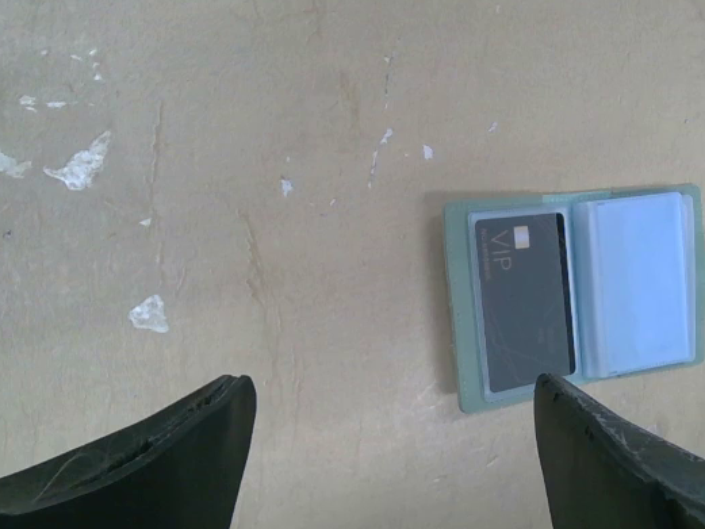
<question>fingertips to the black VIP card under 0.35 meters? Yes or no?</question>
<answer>Yes.</answer>
